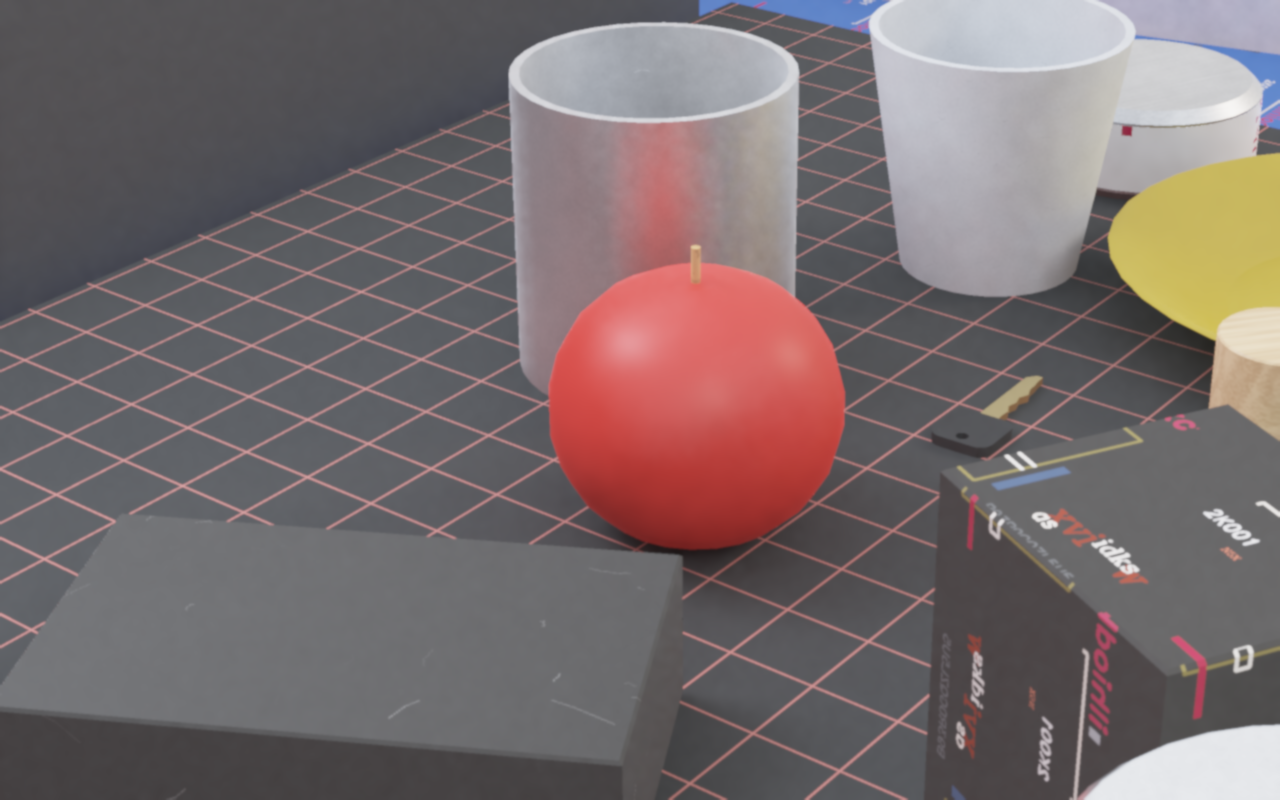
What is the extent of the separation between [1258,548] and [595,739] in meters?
0.156

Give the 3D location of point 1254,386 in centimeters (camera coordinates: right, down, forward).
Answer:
(17.0, -0.4, 67.4)

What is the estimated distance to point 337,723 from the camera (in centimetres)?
53.4

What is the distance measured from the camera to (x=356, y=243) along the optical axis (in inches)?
34.04

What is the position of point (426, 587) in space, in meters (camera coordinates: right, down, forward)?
(-0.051, 0.045, 0.583)

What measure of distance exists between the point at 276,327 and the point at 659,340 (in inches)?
8.24

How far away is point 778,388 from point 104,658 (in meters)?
0.188

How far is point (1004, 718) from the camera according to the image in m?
0.464

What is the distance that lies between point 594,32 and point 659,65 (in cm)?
2.5

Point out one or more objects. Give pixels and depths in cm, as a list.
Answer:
- cup [996, 134]: 78.2 cm

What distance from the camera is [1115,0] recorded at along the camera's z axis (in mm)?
3183

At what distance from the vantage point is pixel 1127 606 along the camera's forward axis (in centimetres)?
42.4

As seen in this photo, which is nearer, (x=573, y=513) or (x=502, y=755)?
(x=502, y=755)

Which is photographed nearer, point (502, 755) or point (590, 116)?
point (502, 755)

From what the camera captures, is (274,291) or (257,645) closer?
(257,645)

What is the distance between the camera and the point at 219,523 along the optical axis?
0.611 m

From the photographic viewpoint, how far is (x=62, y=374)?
30.57 inches

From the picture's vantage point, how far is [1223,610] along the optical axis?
1.386 feet
